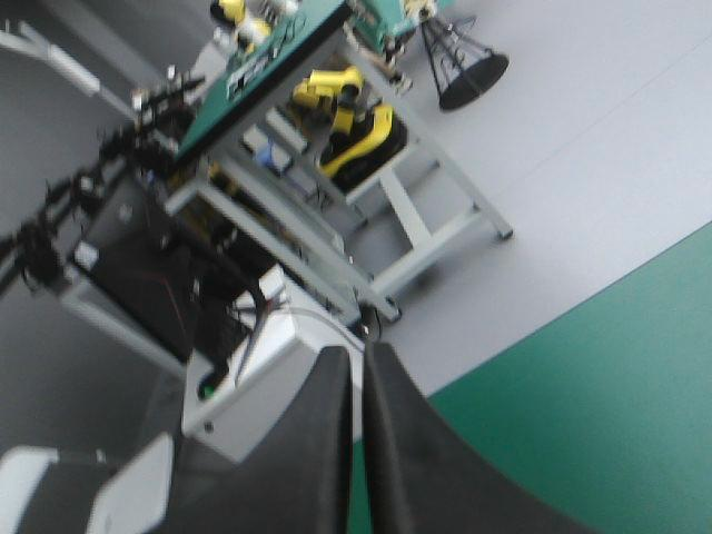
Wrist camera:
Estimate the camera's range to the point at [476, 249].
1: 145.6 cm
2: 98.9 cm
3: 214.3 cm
3
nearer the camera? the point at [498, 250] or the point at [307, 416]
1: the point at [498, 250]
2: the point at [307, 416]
2
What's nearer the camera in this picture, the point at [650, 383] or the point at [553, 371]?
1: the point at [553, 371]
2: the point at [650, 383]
2
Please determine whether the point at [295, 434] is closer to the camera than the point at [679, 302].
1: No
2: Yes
2
